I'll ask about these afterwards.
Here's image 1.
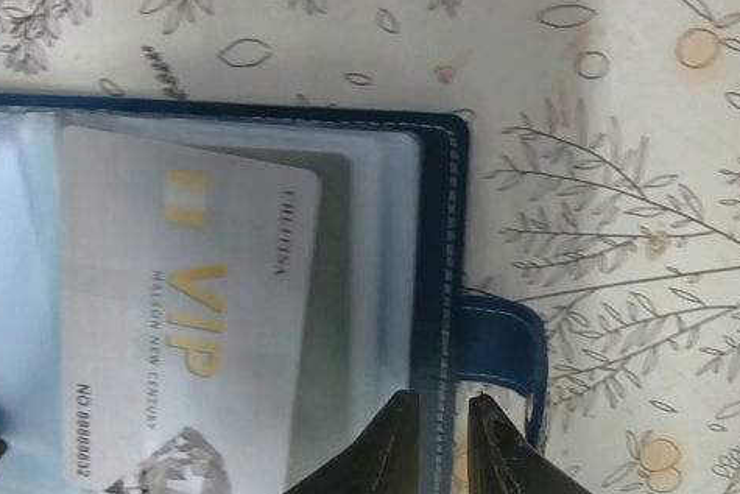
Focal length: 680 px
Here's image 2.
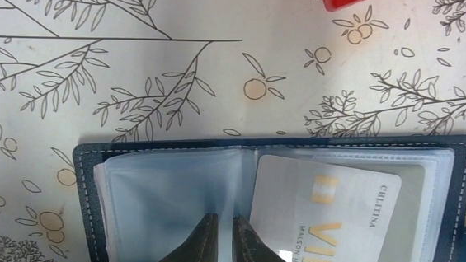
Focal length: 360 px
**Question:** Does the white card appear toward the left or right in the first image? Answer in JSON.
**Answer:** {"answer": "left"}

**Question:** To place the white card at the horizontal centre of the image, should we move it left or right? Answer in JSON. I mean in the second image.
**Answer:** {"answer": "left"}

